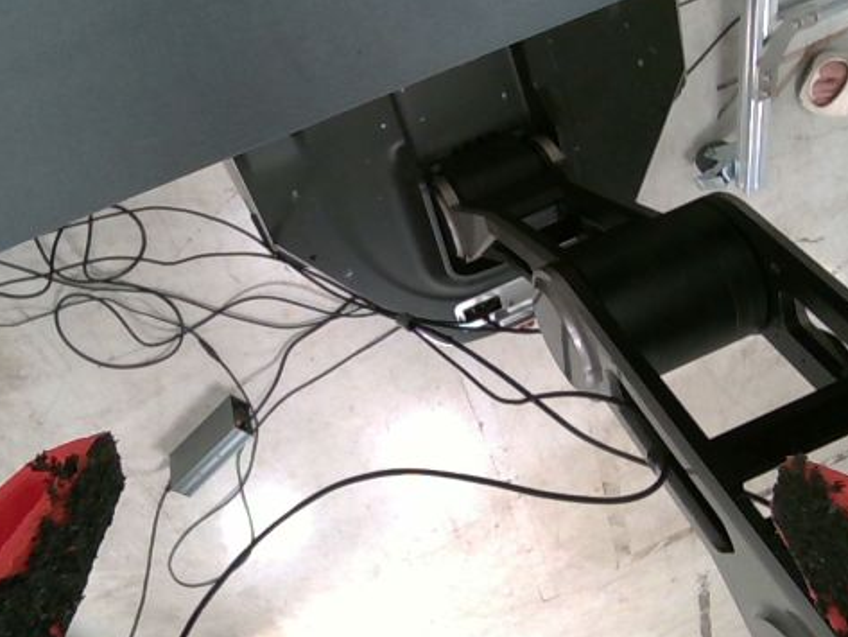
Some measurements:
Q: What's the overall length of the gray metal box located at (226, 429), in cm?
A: 24.2 centimetres.
